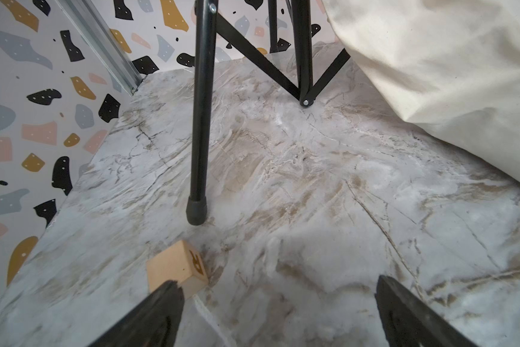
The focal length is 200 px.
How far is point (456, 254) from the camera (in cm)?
14.9
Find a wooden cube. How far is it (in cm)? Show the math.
Position in the image: (177, 265)
Endpoints: (161, 252), (189, 296)
Size in pixels = sqrt((189 - 161)**2 + (296 - 252)**2) = 52 px
True size ~ 3.6 cm
Depth = focal length * true size / size in pixels = 200 * 3.6 / 52 = 13.8 cm
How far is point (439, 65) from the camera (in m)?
0.16
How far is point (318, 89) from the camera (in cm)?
23.7
